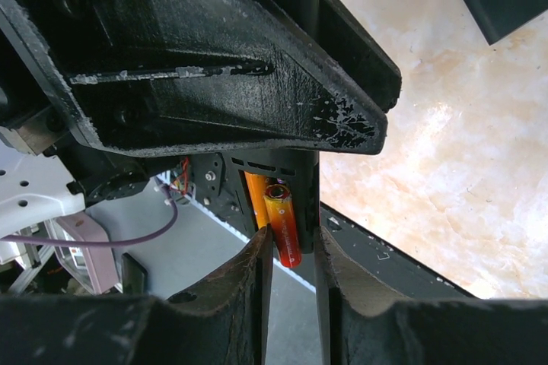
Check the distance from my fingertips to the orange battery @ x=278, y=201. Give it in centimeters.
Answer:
about 3.0 centimeters
